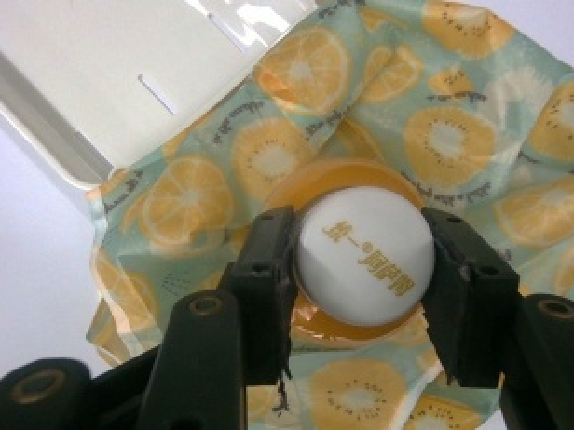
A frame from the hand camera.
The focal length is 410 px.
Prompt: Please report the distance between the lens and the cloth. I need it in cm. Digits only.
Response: 23.0

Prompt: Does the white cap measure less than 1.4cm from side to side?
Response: nope

